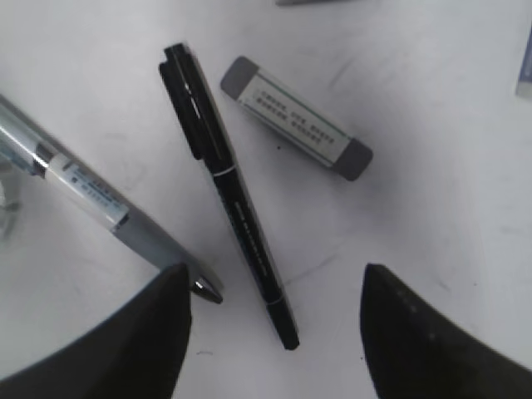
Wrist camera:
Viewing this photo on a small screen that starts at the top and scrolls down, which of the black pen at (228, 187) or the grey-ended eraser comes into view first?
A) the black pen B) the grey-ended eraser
B) the grey-ended eraser
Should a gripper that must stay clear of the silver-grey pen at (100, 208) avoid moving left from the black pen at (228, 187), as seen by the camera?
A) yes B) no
A) yes
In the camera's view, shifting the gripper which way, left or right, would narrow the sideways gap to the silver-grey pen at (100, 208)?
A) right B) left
B) left
